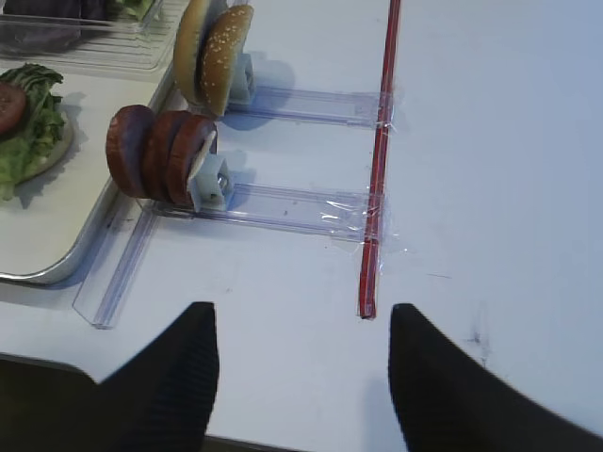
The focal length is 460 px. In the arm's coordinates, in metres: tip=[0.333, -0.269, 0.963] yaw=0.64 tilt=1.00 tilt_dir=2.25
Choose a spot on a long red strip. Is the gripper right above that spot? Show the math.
Long red strip: at (367, 306)
Where the gripper would land: (320, 446)
Gap right in the image ≈ 0.033 m
Gap up in the image ≈ 0.081 m
Image right, in the arm's axes = (cos(yaw), sin(yaw)) = (cos(0.64), sin(0.64)) = (0.802, 0.597)
Image up, in the arm's axes = (-sin(yaw), cos(yaw)) = (-0.597, 0.802)
Move = gap right × image right + gap up × image up = 0.033 × (0.802, 0.597) + 0.081 × (-0.597, 0.802) = (-0.022, 0.085) m
Target = tip + move = (0.333, -0.269) + (-0.022, 0.085) = (0.311, -0.184) m
Length of the move = √((-0.022)² + 0.085²) = 0.088 m
Lined up (within 0.02 m)? 0.088 ≥ 0.02, so no
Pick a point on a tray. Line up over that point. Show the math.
Tray: at (126, 42)
Where the gripper would land: (320, 446)
Gap right in the image ≈ -0.185 m
Gap up in the image ≈ 0.365 m
Image right, in the arm's axes = (cos(yaw), sin(yaw)) = (cos(0.64), sin(0.64)) = (0.802, 0.597)
Image up, in the arm's axes = (-sin(yaw), cos(yaw)) = (-0.597, 0.802)
Move = gap right × image right + gap up × image up = -0.185 × (0.802, 0.597) + 0.365 × (-0.597, 0.802) = (-0.366, 0.182) m
Target = tip + move = (0.333, -0.269) + (-0.366, 0.182) = (-0.033, -0.087) m
Length of the move = √((-0.366)² + 0.182²) = 0.409 m
Already lined up (within 0.02 m)? 0.409 ≥ 0.02, so no
